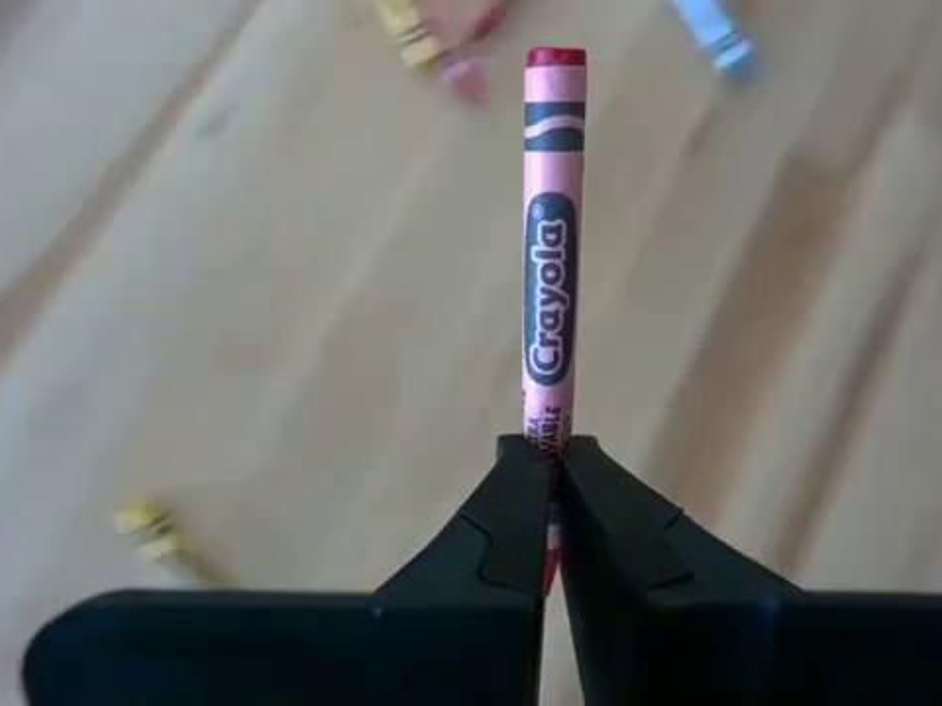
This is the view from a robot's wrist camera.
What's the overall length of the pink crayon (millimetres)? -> 58 mm.
